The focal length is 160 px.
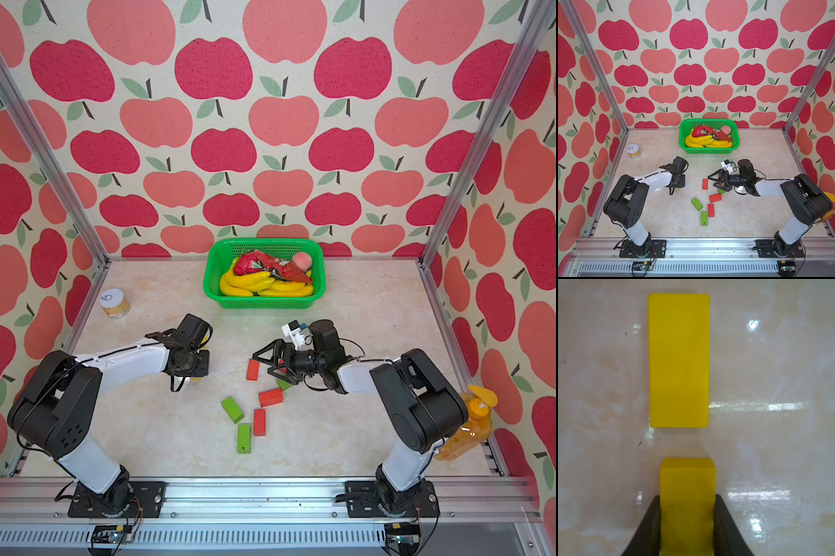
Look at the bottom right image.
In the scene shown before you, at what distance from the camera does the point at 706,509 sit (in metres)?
0.083

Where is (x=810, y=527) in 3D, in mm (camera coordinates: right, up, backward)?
(74, -67, -107)

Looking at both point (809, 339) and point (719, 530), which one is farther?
point (809, 339)

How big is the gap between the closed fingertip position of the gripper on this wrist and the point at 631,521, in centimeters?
3.8

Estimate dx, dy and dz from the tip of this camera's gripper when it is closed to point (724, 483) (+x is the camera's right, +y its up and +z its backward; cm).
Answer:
(2.4, 1.0, -0.4)

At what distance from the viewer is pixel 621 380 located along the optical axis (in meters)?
0.088

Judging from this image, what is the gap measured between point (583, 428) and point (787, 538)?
5.75 inches

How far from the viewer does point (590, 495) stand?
94 millimetres

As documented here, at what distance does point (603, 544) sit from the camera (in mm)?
98

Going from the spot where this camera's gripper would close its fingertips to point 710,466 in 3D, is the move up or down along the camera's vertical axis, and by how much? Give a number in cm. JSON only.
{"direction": "up", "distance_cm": 2.5}

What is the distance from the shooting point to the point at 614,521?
0.097 meters

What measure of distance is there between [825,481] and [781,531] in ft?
0.135

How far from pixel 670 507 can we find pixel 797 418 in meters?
0.088

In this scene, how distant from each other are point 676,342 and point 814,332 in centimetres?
8.1

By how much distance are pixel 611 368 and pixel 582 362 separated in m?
0.017

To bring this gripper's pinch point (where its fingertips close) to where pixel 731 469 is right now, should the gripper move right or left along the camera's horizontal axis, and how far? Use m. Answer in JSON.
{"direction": "right", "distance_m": 0.027}

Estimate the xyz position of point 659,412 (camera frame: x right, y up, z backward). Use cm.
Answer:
(-1.9, 0.2, -7.7)

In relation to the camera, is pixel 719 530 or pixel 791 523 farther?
pixel 791 523

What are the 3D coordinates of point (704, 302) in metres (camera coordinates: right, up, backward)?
(0.004, 0.050, -0.072)

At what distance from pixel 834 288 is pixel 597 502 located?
0.600 ft

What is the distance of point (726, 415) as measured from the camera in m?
0.095

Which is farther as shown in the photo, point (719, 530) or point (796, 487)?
point (796, 487)

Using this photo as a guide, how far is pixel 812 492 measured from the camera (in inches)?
4.10

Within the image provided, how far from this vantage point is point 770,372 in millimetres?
94

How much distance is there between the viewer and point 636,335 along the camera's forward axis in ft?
0.283
